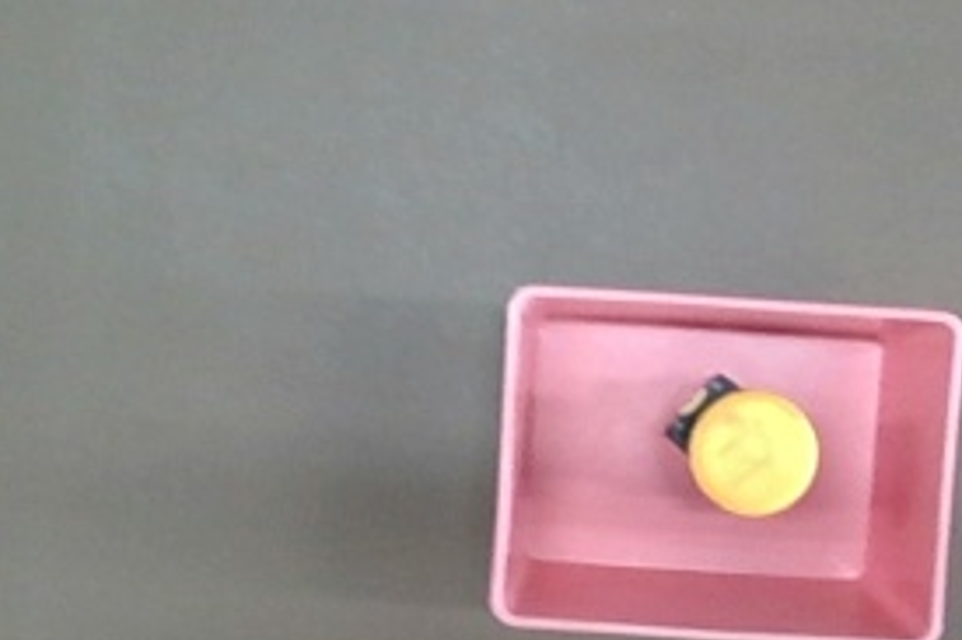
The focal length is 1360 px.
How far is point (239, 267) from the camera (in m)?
0.495
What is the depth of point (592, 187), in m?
0.490
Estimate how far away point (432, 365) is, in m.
0.497
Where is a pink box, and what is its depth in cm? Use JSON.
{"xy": [610, 543], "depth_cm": 49.9}
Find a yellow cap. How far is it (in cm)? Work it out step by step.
Pixel: (750, 449)
Edge pixels: (708, 407), (799, 498)
Span in pixels = √((799 - 708)² + (498 - 407)²) = 129 px
True span ≈ 3.9 cm
Distance from the camera = focal length × true span / span in pixels = 1360 × 3.9 / 129 = 41.1 cm
